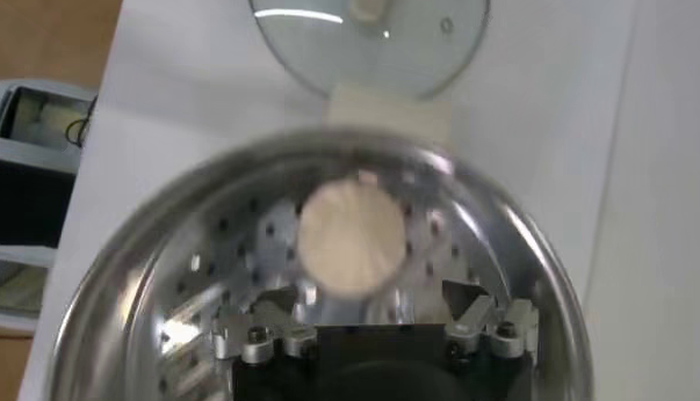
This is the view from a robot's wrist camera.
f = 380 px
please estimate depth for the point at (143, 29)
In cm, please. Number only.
42.9
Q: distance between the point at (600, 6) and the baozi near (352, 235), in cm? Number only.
46.1
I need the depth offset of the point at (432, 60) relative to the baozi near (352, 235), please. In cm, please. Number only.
19.5
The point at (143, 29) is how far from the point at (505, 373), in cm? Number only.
47.9
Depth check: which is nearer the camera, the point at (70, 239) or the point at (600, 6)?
point at (70, 239)
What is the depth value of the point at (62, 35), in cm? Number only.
115.6
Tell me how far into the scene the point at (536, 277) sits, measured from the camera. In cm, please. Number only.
22.9
